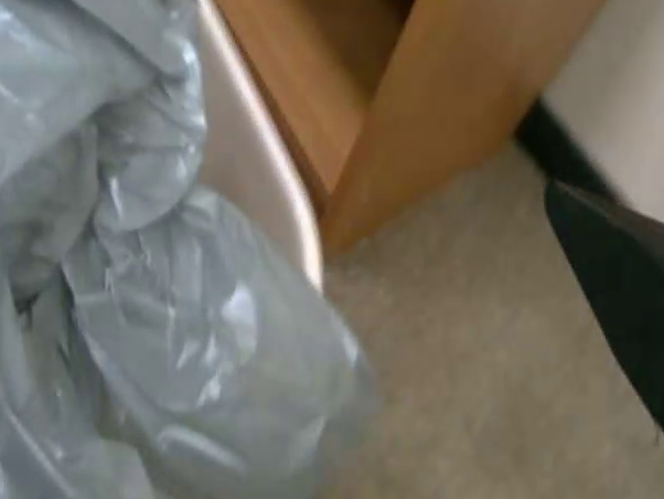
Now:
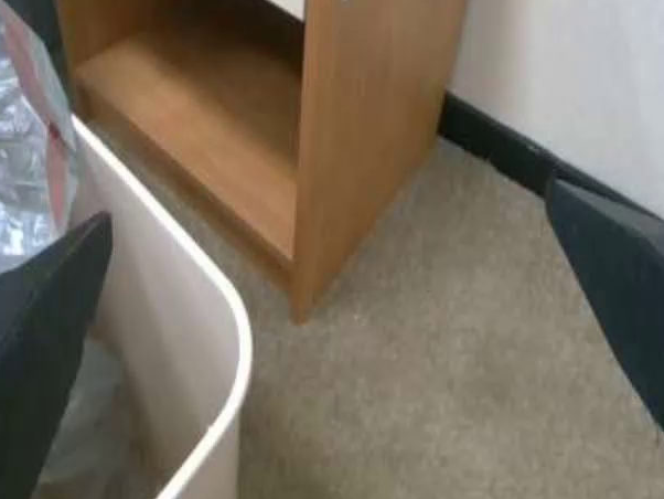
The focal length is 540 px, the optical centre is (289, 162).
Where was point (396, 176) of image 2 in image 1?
[462, 159]
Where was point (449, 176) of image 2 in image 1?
[515, 188]
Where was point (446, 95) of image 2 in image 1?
[538, 98]
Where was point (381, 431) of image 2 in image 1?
[379, 436]
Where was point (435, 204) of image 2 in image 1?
[493, 211]
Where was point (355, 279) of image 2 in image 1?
[388, 251]
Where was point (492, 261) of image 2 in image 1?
[542, 305]
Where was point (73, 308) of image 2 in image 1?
on the gripper
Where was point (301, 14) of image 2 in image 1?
out of view
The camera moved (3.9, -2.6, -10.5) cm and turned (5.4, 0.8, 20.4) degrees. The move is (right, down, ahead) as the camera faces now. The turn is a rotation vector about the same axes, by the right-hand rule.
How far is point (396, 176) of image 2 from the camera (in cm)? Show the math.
Match in image 1: (462, 159)
Lens distortion: small
Without the rotation = (462, 159) rotated by (-5.4, -0.8, -20.4) degrees = (451, 150)
Parallax in x = 451 - 396 = 55 px
Pixels from centre = 451 - 289 = 162 px
Depth = (focal length * move right - pixels from centre * move ahead) / parallax = (540 * 3.9 - 162 * (-10.5)) / 55 = (2106 - (-1701)) / 55 = 3807 / 55 = 69.2 cm
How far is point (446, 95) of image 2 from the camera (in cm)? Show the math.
Match in image 1: (538, 98)
Lens distortion: small, but non-square pixels can throw off triangulation
Estimated depth ~ 75.9 cm
